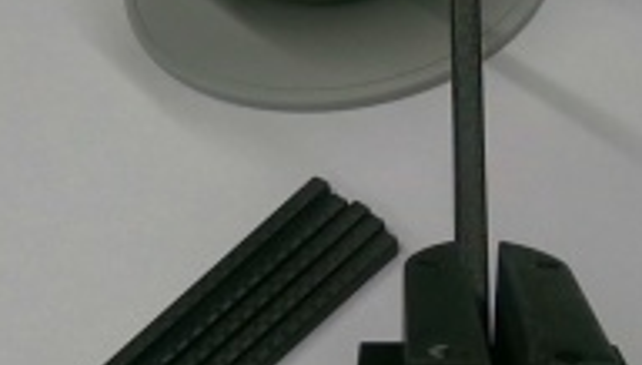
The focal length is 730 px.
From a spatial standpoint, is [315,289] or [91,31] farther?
[91,31]

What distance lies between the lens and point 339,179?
21.9cm

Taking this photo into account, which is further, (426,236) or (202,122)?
(202,122)

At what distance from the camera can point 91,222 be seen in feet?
0.738

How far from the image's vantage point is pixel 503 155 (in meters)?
0.214

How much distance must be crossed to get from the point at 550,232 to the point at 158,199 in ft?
0.380

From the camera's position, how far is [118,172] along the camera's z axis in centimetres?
23.6

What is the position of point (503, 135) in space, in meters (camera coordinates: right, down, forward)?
(0.056, -0.014, 0.219)

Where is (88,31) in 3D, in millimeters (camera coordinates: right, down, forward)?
(-83, -54, 280)

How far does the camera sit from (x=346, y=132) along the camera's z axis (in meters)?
0.231

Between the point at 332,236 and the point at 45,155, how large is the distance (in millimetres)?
104

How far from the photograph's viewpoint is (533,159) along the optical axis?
212 millimetres

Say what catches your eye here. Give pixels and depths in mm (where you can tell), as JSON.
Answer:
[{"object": "grey round mat", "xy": [252, 35], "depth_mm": 258}, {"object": "single black rod", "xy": [469, 98]}]

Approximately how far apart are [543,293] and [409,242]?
117mm

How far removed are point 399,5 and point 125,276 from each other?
12.8 cm

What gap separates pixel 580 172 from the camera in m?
0.206

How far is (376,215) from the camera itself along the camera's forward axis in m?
0.202

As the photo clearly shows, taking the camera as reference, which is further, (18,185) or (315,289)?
(18,185)
